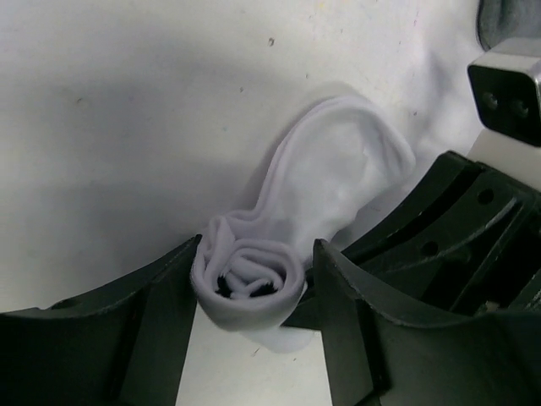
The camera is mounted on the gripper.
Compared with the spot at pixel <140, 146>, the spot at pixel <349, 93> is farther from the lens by 52 millimeters.
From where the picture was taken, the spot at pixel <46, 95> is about 98 millimeters away.
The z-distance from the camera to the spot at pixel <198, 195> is 142 millimeters.
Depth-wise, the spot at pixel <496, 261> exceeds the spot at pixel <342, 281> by 57 millimeters.
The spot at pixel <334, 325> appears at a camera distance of 101 millimeters.
